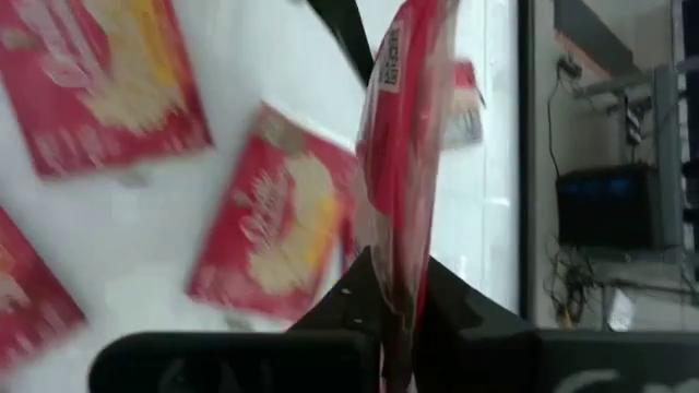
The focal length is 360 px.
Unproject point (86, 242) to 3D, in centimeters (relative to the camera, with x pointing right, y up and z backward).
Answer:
(-16.6, -2.8, -22.1)

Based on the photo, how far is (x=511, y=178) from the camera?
501 millimetres

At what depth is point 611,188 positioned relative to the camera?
2071 millimetres

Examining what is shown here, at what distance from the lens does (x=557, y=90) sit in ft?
7.602

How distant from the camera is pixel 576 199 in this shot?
2.223m

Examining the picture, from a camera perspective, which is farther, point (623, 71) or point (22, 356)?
point (623, 71)

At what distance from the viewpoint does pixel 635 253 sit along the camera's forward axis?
205.8cm

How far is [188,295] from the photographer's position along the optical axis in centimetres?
24.6

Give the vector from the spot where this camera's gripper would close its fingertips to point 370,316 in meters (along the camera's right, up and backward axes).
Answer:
(-0.007, -0.003, 0.045)

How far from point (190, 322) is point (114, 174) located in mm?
115

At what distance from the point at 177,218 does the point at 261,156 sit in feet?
0.250

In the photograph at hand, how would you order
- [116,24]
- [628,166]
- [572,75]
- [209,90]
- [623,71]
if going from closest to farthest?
[116,24], [209,90], [628,166], [572,75], [623,71]

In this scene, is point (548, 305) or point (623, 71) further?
point (623, 71)

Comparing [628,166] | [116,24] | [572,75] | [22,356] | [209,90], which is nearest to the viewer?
[22,356]

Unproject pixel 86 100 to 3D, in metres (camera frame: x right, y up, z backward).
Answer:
(-0.159, 0.059, -0.211)

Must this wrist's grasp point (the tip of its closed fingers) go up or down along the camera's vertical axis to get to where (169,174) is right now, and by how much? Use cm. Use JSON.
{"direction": "up", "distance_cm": 3.6}

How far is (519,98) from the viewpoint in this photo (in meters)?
0.517

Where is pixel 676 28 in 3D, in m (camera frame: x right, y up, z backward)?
(3.306, 1.725, -3.561)

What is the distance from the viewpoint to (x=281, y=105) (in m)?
0.301

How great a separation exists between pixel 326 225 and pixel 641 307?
127.88 inches

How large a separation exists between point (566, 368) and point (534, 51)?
589mm

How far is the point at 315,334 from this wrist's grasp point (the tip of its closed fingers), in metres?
0.075

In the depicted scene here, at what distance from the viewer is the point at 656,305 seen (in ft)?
8.799

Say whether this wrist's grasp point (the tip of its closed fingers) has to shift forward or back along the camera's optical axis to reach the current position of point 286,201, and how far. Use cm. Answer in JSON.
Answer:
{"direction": "forward", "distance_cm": 17.6}

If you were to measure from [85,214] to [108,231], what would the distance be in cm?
1.7

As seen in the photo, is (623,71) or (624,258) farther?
(623,71)

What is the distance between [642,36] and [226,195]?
14.292 ft
